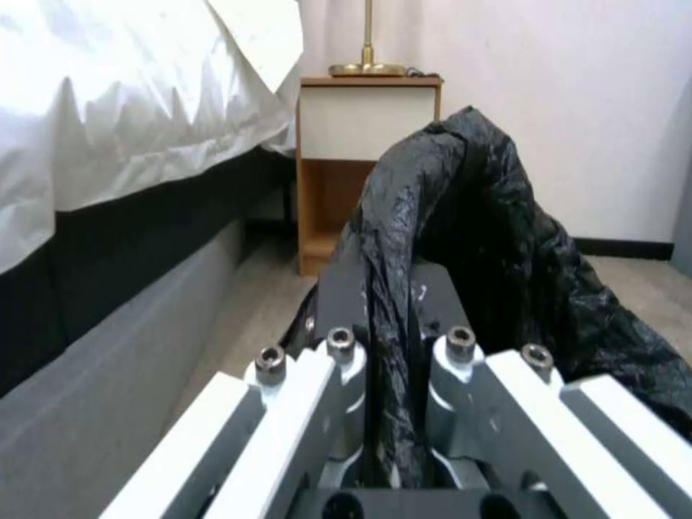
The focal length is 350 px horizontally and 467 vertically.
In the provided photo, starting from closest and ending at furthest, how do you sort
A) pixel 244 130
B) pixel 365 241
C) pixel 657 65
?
1. pixel 365 241
2. pixel 244 130
3. pixel 657 65

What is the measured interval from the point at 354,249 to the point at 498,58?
1216mm

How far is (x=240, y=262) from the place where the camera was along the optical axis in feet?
3.820

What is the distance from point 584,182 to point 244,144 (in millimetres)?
1103

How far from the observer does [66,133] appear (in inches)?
13.05

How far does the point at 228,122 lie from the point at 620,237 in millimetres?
1282

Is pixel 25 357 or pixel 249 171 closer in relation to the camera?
pixel 25 357

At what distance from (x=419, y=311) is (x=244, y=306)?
0.872 meters

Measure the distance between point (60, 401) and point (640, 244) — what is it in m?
1.539

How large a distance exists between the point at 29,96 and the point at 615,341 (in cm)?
45.2

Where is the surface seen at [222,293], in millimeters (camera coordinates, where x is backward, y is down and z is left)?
(-883, 65, 304)

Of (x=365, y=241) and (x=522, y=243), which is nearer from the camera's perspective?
(x=365, y=241)

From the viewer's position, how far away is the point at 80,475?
1.313ft

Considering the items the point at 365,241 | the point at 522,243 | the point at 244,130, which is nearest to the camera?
the point at 365,241

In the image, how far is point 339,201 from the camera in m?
1.308

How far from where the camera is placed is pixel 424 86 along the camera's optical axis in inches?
35.15

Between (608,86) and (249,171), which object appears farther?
(608,86)

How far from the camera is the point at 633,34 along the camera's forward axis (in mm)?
1036

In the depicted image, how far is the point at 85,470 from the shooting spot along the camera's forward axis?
1.335 ft

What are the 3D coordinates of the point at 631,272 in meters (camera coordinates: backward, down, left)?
(-1.118, 0.035, -0.933)

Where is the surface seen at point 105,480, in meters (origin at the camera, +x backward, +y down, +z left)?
(-0.437, 0.209, 0.298)

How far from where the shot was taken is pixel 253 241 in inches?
52.75

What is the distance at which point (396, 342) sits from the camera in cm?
10.1
